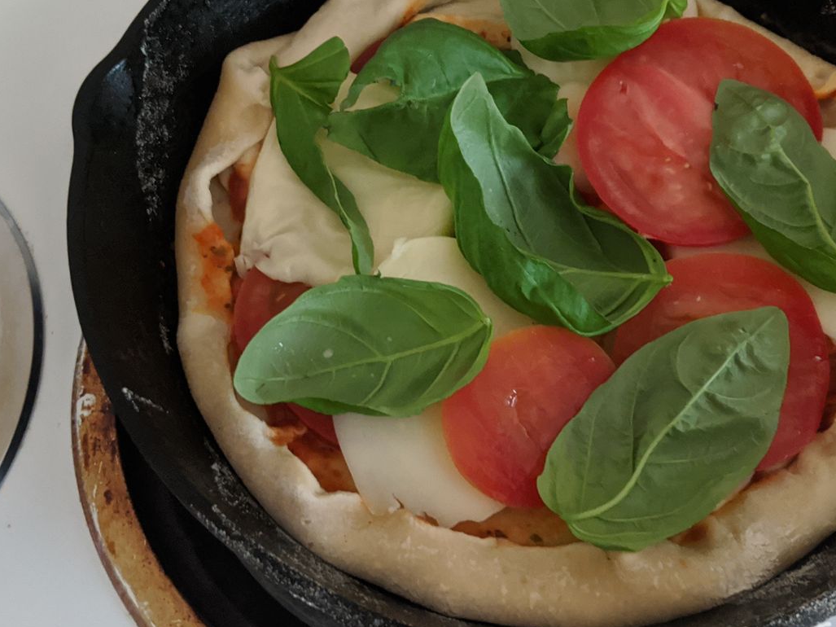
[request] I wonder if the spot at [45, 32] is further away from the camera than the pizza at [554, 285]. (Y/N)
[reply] Y.
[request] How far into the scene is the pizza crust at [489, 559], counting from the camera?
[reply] About 38.8 centimetres.
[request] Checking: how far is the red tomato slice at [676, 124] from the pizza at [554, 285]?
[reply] About 7.7 centimetres.
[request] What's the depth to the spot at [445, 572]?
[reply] About 38.5 centimetres.
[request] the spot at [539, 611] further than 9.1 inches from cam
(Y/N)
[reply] Y.
